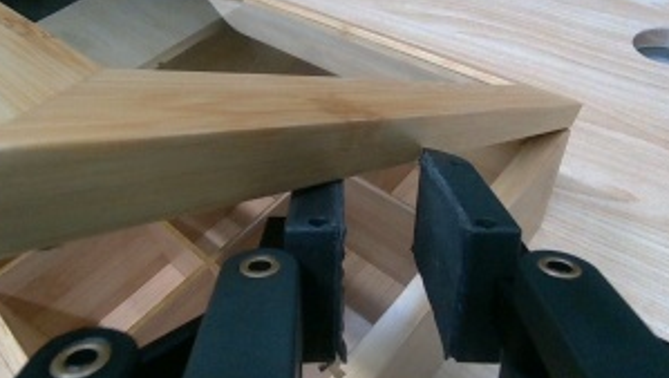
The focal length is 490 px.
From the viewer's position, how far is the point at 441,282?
0.084m

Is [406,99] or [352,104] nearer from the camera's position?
[352,104]

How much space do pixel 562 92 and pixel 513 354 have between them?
0.318m

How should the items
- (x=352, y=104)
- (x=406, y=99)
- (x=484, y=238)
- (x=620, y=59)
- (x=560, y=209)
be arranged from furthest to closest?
(x=620, y=59)
(x=560, y=209)
(x=406, y=99)
(x=352, y=104)
(x=484, y=238)

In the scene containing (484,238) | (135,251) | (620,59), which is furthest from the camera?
(620,59)

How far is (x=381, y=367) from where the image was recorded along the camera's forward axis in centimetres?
16.0

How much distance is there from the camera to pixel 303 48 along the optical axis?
30.1 cm

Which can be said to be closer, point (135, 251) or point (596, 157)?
point (135, 251)

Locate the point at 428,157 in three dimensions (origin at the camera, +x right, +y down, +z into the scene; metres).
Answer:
(0.019, -0.007, 0.100)

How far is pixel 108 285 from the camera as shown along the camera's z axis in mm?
252

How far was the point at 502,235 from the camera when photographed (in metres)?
0.073

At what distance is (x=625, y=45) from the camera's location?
0.371 m

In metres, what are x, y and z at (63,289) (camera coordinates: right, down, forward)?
(-0.129, 0.048, 0.232)

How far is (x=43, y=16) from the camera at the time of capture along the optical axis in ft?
0.715

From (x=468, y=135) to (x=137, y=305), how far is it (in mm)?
203

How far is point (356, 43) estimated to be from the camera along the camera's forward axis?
0.279 meters

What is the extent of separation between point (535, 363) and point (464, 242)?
1.9 cm

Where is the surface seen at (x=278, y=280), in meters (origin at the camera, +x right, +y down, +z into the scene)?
(-0.008, 0.013, 0.067)

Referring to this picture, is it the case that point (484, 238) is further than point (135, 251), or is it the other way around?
point (135, 251)

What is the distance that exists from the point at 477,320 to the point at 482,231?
0.016 metres

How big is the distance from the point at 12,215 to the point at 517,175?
188 millimetres

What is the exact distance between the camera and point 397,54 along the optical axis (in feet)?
0.868

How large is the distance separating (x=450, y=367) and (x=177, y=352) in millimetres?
191
